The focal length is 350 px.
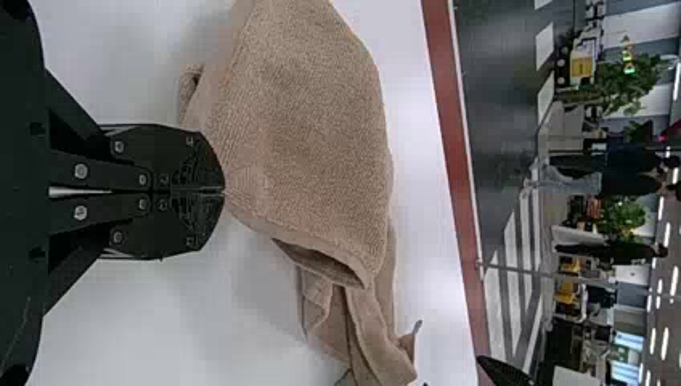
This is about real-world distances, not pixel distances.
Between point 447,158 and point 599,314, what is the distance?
906.5cm

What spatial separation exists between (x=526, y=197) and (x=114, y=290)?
19.394 ft

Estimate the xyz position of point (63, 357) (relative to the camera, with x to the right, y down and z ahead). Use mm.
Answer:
(-178, 107, 222)

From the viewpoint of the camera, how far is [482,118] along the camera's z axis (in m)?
3.44

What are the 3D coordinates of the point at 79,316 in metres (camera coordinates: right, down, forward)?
(-0.172, 0.082, 0.226)

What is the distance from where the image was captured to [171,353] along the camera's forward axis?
10.59 inches

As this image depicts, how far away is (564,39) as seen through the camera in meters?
8.30

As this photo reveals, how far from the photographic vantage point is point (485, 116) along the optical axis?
11.501ft

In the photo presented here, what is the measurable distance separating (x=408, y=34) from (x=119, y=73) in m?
0.37

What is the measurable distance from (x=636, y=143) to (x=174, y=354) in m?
6.79

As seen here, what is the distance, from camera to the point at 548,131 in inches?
245.20

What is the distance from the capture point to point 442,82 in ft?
8.51

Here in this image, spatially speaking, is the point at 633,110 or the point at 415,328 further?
the point at 633,110

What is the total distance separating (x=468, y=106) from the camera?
121.18 inches

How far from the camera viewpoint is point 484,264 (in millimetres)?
3434

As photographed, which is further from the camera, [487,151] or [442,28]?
[487,151]

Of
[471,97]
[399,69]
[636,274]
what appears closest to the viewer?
[399,69]

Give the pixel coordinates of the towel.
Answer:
[304, 127]
